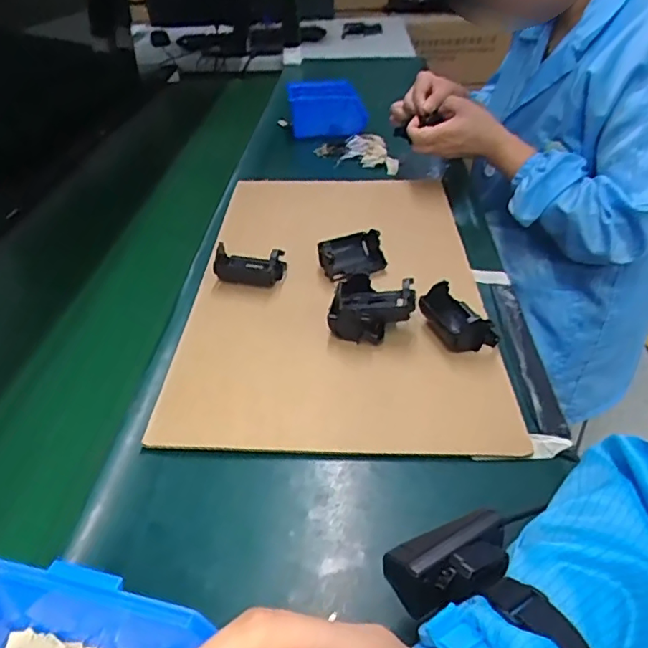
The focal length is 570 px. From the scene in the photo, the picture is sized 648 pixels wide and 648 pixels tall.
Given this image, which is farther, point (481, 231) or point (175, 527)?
point (481, 231)

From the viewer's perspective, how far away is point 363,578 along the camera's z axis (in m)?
0.362

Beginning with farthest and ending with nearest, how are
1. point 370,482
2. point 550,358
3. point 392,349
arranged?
point 550,358 > point 392,349 > point 370,482

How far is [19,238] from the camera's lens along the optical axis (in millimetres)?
825

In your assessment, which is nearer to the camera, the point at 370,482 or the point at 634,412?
the point at 370,482

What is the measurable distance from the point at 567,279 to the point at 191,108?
3.757 ft

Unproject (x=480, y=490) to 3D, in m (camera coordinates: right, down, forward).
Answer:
(0.116, 0.123, 0.420)

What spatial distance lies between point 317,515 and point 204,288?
11.70 inches

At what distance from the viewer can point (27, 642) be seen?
310mm

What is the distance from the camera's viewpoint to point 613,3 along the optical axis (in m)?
0.636

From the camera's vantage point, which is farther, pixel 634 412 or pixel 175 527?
pixel 634 412

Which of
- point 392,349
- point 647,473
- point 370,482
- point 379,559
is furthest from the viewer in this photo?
point 392,349

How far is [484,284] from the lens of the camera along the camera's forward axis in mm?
625

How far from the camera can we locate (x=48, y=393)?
53.2 centimetres

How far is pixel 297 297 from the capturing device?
2.000 ft

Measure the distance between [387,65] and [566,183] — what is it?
0.941 meters

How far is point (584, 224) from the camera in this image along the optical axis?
68.7 cm

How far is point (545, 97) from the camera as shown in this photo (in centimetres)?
73.5

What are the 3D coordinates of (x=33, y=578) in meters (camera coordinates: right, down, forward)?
(-0.149, 0.131, 0.291)

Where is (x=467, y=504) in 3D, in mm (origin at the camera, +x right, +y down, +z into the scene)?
(104, 131, 414)

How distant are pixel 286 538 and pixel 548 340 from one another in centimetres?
59.1

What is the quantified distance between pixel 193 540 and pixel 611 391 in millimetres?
844

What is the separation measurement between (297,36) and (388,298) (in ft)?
4.347
